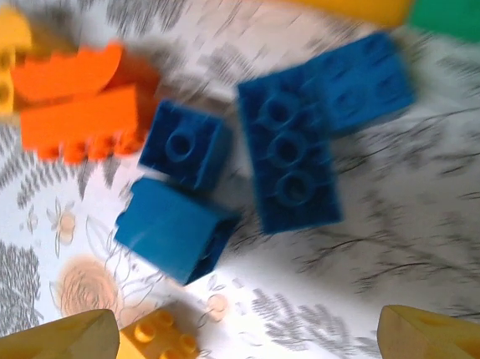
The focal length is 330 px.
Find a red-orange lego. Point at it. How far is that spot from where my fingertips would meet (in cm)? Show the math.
Where the fingertips would meet: pixel (248, 322), depth ≈ 9.3 cm
Red-orange lego: pixel (88, 73), depth ≈ 14.5 cm
Ahead = object depth - fingertip depth = 14.5 - 9.3 = 5.2 cm
Right of the fingertips ≈ -7.1 cm
Down from the fingertips ≈ -9.2 cm
Distance = √(ahead² + right² + down²) = √(5.2² + (-7.1)² + (-9.2)²) = 12.7 cm
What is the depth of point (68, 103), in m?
0.147
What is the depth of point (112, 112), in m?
0.141
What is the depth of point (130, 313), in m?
0.172
